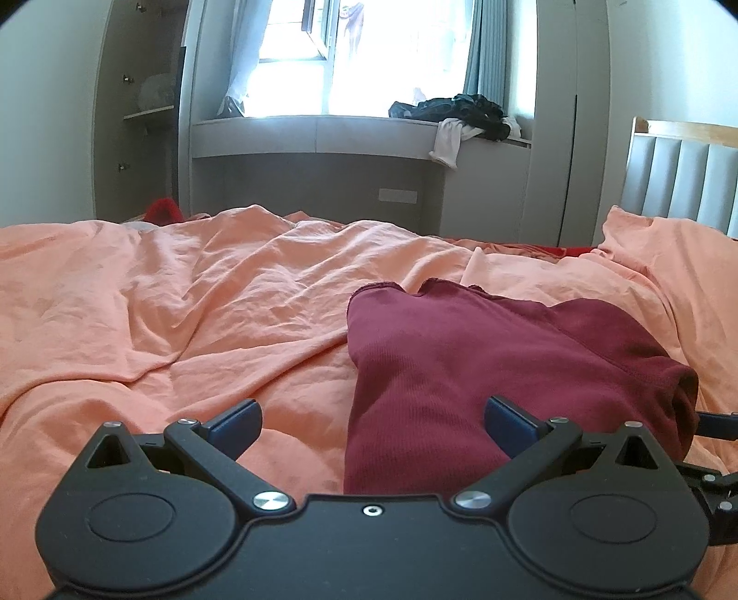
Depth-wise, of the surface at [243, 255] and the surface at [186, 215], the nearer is the surface at [243, 255].
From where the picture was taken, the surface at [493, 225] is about 1.78 m away.
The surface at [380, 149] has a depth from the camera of 1.61 m.
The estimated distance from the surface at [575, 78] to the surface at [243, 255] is 2.09 m.
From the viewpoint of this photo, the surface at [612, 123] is 1.49 m away.
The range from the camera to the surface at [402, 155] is 1.62 m.
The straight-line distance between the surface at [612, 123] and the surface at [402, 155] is 1.35 m.
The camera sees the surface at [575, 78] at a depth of 1.40 m.
